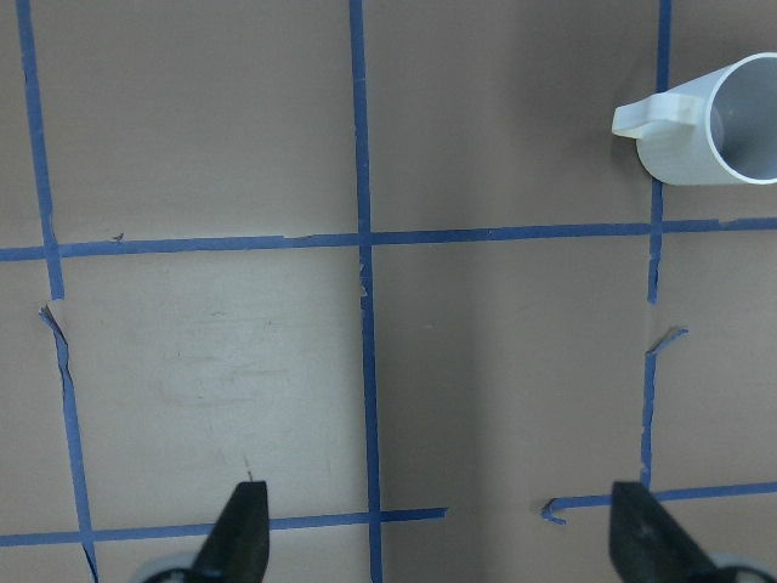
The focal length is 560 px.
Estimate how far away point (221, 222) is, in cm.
43.5
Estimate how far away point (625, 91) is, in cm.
44.3
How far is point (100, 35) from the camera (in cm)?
40.8
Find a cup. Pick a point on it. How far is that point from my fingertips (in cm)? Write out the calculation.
Where the fingertips would meet: pixel (435, 495), depth ~ 16.0 cm
Cup: pixel (702, 132), depth ~ 35.9 cm
Forward = object depth - fingertip depth = 35.9 - 16.0 = 19.9 cm
Right of the fingertips ~ 18.6 cm
Down from the fingertips ~ -15.9 cm
Straight-line distance = sqrt(forward**2 + right**2 + down**2) = sqrt(19.9**2 + 18.6**2 + (-15.9)**2) = 31.5 cm
